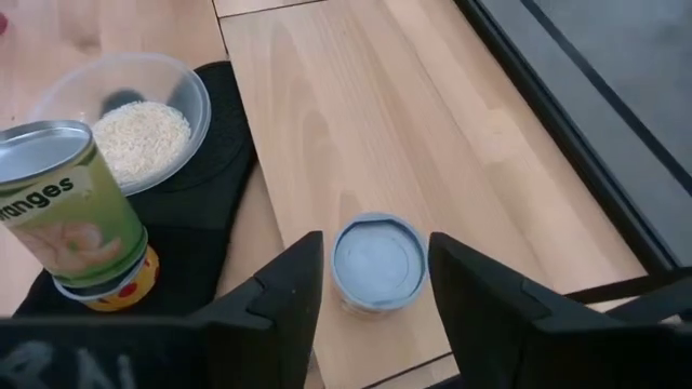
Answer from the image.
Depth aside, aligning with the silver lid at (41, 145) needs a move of 0.198 m to the left and 0.008 m up.
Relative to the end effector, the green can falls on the left.
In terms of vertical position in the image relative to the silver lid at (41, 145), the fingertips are further down.
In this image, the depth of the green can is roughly 0.214 m.
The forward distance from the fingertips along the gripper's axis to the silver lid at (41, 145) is 0.115 m.
